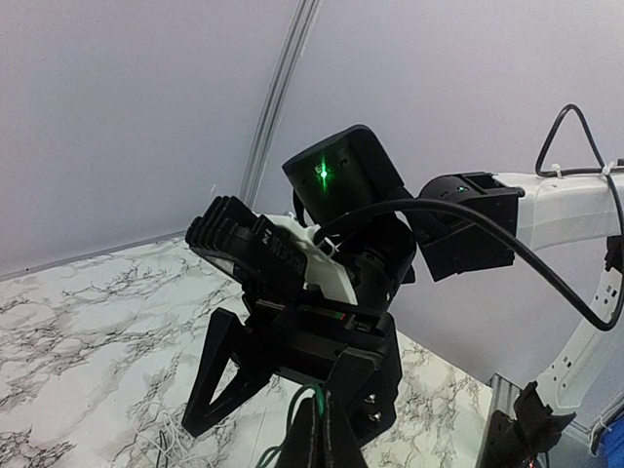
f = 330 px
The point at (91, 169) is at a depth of 46.0 cm.
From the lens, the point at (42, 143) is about 36.4 cm away.
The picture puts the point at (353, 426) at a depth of 16.2 cm.
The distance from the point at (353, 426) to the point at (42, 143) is 54.5 cm.
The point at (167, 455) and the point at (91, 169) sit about 45.6 cm from each other.
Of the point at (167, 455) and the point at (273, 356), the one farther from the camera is the point at (167, 455).
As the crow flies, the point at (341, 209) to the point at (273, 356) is 11.0 cm.
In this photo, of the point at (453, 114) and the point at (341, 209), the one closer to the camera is the point at (341, 209).
